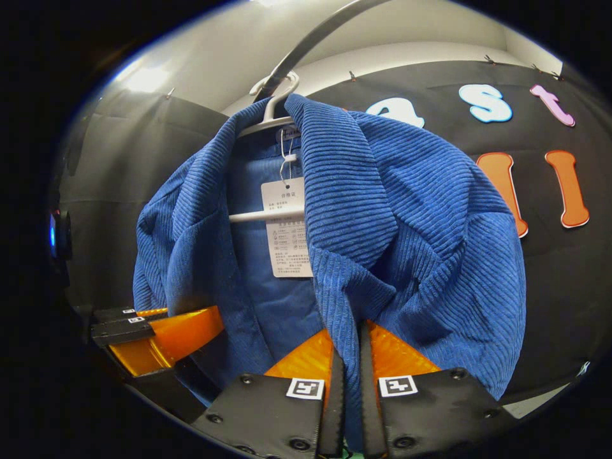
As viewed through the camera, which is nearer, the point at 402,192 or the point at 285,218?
the point at 402,192

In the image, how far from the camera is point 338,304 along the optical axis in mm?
100

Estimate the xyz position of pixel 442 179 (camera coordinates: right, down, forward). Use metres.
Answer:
(0.091, -0.040, 0.113)

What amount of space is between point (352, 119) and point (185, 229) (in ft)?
0.553

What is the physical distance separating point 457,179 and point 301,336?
207mm

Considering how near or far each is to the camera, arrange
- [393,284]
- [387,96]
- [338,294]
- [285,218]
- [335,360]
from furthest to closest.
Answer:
[387,96]
[285,218]
[393,284]
[338,294]
[335,360]

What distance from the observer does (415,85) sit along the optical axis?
59.0cm

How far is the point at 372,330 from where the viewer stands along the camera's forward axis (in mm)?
108

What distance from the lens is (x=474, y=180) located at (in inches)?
4.27

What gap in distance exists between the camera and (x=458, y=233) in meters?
0.100

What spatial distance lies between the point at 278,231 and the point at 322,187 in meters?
0.072

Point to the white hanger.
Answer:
[269, 115]

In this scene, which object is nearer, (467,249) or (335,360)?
(335,360)

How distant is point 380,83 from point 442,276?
1.077 metres

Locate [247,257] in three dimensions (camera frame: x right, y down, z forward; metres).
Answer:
(-0.057, 0.030, 0.192)

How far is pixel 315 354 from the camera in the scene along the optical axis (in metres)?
0.089

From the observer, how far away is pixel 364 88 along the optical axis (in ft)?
2.504

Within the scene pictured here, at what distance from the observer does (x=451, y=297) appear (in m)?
0.104
